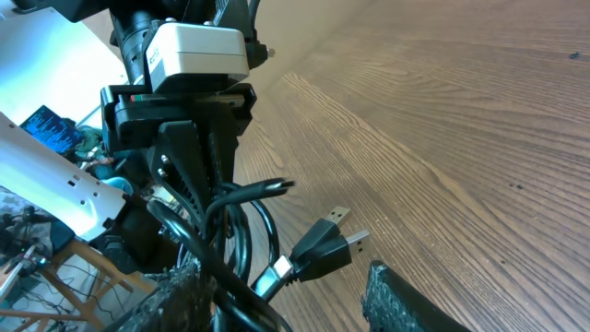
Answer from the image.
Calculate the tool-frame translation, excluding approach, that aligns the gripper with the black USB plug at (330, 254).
Right 1.8 cm; down 2.9 cm.

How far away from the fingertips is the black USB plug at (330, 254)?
Approximately 5.5 cm.

